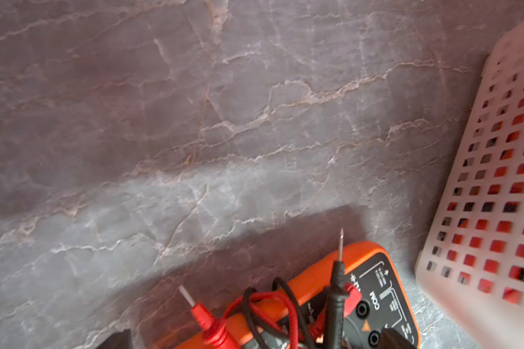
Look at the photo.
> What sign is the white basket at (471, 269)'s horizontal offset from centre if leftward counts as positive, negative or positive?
Negative.
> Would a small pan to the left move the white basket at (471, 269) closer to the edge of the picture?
Yes.
